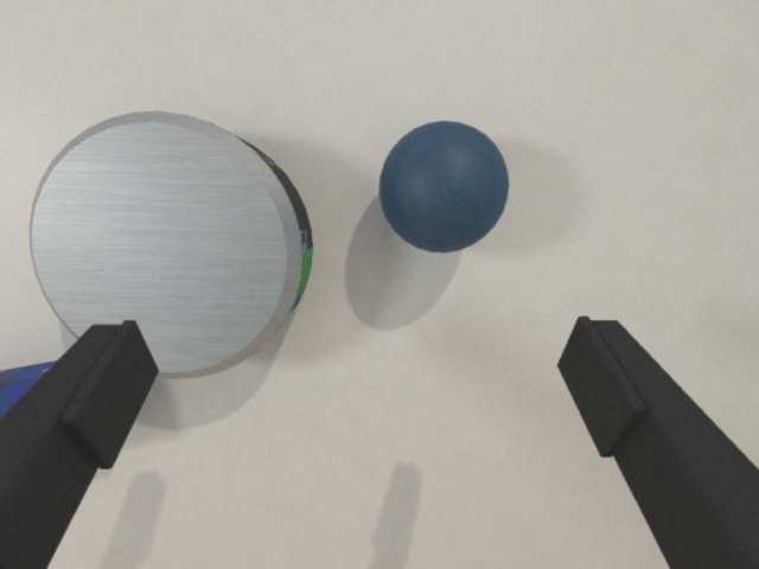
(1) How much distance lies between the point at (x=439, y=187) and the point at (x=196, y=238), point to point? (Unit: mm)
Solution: 75
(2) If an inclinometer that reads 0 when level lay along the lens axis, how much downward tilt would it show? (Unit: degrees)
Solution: 80
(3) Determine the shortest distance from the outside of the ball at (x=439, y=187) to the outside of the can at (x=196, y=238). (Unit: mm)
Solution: 27
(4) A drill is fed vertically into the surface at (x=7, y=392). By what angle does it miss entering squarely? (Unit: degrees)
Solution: 0
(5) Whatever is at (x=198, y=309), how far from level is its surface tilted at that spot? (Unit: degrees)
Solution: 0
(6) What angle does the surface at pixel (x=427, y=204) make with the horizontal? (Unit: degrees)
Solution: 25
